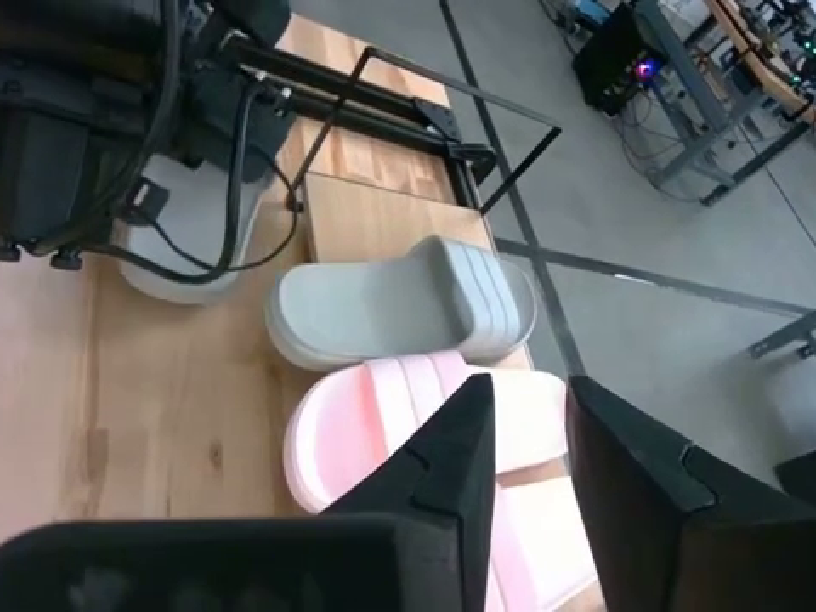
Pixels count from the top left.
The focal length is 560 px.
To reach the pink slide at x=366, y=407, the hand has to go left.
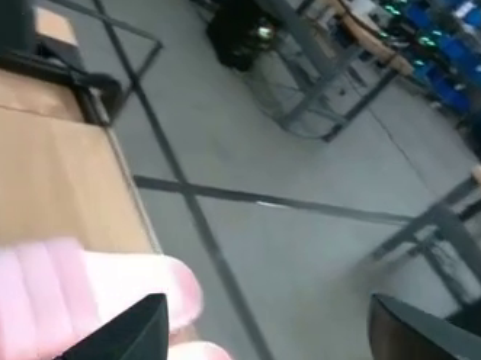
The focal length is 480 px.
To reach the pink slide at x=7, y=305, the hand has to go left.
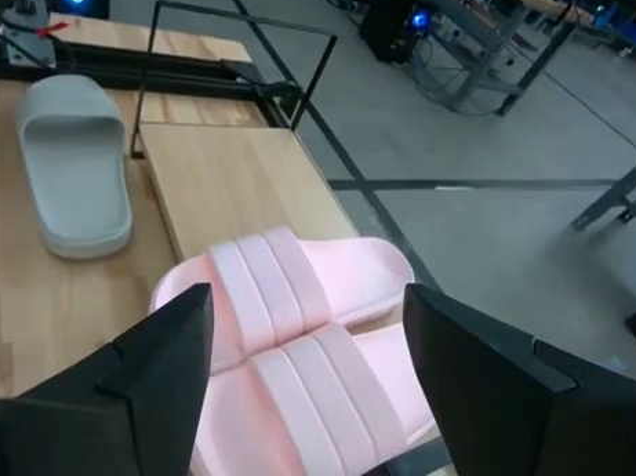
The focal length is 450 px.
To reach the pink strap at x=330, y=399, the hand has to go right.
